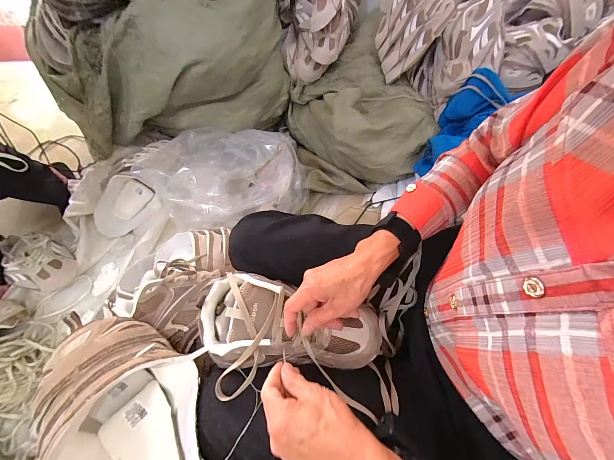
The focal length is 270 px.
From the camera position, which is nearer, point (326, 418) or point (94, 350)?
point (326, 418)

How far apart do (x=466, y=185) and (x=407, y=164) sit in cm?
51.2

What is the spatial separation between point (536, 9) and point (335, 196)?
769mm

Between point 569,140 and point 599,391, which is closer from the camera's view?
point 599,391

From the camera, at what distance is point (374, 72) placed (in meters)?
0.882

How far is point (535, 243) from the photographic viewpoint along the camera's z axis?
0.567 ft

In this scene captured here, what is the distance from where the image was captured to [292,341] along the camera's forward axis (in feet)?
1.097

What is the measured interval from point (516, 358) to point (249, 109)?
83.8 cm

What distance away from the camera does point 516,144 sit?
260 mm

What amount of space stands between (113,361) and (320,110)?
76.1 centimetres

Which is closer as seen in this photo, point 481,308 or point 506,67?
point 481,308

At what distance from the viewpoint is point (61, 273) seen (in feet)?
2.618

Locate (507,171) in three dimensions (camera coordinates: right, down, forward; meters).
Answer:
(0.153, -0.045, 0.206)

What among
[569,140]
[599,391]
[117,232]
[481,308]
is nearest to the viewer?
[599,391]

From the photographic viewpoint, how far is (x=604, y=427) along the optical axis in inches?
5.09

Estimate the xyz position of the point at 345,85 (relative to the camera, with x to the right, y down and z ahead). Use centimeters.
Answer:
(12.7, -47.7, 88.8)

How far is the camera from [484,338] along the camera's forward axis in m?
0.205

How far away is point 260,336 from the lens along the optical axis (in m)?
0.315

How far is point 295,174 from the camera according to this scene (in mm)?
802

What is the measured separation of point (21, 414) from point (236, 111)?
933 mm

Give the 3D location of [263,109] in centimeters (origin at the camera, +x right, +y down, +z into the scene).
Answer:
(-13.8, -38.3, 85.8)

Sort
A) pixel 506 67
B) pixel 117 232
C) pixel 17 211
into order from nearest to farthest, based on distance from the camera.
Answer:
pixel 506 67
pixel 117 232
pixel 17 211

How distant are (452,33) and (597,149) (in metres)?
0.786
